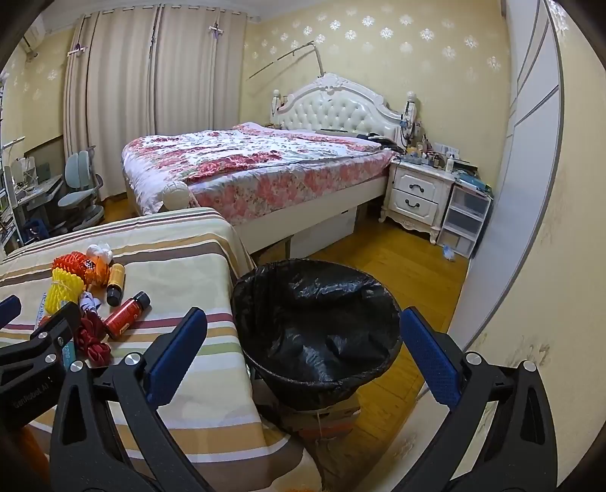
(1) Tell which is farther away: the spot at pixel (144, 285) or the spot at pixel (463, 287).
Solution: The spot at pixel (463, 287).
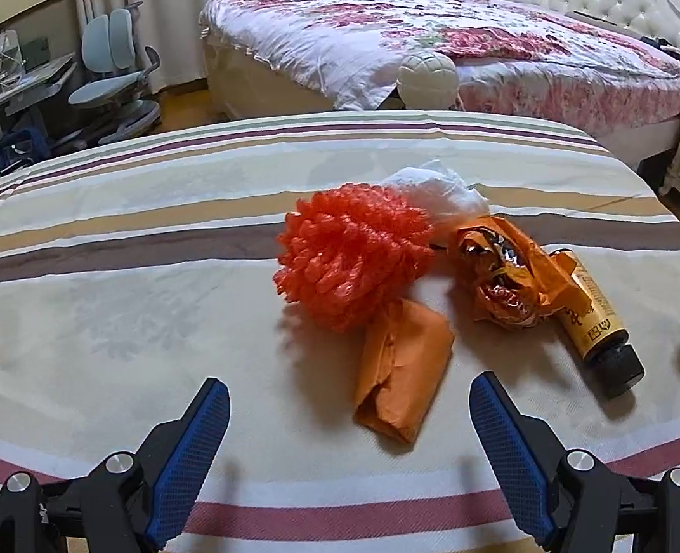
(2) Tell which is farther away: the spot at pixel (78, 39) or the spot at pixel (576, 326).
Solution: The spot at pixel (78, 39).
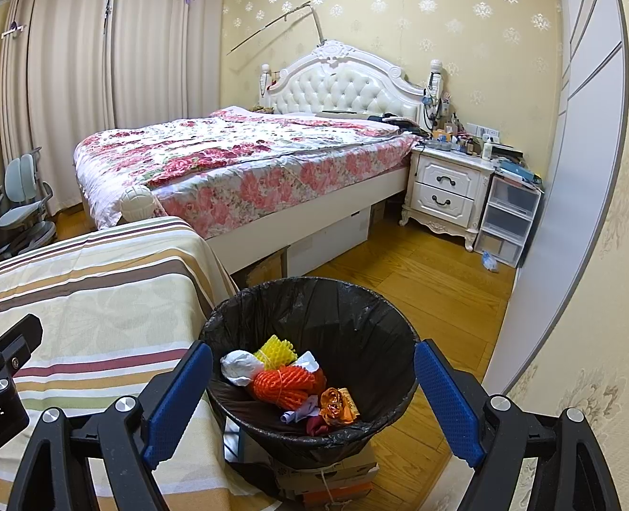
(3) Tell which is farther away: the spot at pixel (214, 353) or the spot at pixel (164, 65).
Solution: The spot at pixel (164, 65).
